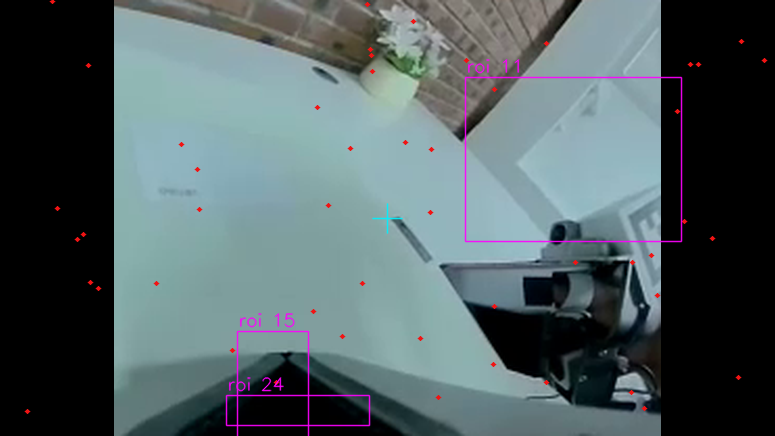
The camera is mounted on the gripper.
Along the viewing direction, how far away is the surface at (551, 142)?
142.7 cm

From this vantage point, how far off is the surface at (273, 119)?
33.2 cm

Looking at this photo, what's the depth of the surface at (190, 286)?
14.9 cm

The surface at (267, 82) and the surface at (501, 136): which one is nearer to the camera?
the surface at (267, 82)

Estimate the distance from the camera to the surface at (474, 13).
85.8 cm

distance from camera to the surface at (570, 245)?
24.2 cm

